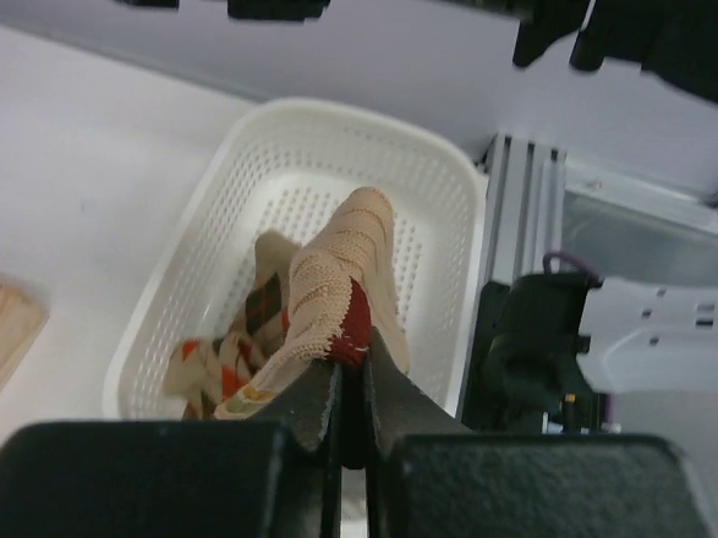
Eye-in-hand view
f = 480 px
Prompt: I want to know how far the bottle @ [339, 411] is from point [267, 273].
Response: This photo doesn't show any bottle.

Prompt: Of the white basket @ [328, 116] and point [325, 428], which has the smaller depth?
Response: point [325, 428]

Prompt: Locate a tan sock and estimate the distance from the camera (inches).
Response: [341, 270], 5.1 inches

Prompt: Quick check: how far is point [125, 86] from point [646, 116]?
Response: 23.0 inches

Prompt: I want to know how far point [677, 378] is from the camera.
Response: 10.8 inches

